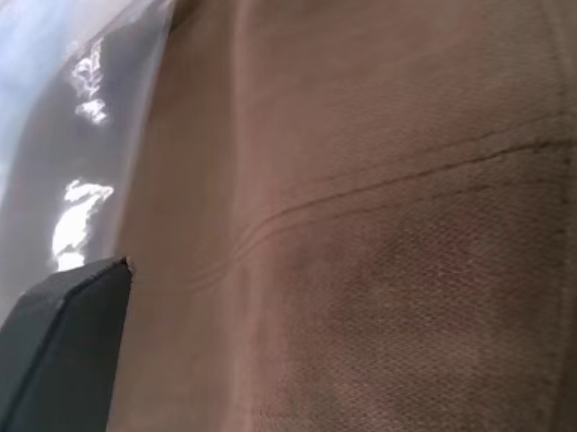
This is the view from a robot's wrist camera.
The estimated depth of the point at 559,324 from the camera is 7.9cm.
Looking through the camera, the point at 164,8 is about 18.0cm away.
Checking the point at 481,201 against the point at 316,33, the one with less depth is the point at 481,201.
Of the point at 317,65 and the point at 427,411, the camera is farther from the point at 317,65.
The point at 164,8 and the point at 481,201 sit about 12.9cm from each other.
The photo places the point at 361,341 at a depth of 9.4cm.
